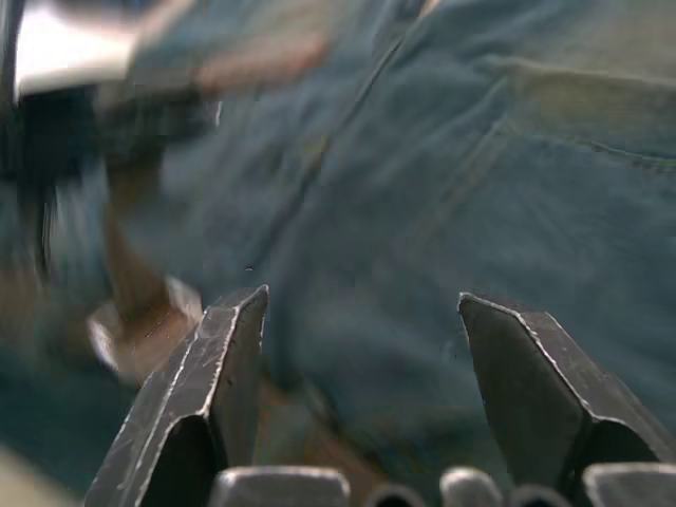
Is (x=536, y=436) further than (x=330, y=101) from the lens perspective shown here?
No

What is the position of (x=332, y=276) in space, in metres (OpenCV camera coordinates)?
(-0.003, 0.011, 0.200)

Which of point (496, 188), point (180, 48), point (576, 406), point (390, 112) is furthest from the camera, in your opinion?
point (180, 48)

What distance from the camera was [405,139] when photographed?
0.783 ft

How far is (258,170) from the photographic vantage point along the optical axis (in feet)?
0.835

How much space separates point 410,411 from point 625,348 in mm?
82

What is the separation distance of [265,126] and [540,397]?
0.823ft

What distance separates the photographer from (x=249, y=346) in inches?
3.21

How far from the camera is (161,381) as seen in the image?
2.50 inches

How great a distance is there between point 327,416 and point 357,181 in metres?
0.125

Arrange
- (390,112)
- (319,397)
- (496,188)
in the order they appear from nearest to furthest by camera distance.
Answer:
1. (319,397)
2. (496,188)
3. (390,112)

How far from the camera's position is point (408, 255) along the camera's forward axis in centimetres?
19.7

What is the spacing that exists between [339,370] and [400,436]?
0.116 ft

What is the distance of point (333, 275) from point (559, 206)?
0.361 ft

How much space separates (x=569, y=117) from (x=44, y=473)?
306mm

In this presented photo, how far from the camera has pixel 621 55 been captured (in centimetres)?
23.2

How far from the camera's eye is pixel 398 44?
288mm

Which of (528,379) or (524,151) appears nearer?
(528,379)

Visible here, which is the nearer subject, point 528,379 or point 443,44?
point 528,379

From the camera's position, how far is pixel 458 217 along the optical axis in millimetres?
202

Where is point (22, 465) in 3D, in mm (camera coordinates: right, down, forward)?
(-143, 96, 186)

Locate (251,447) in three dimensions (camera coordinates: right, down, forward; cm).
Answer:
(-1.6, 3.7, 7.8)

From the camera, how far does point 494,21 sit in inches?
10.79
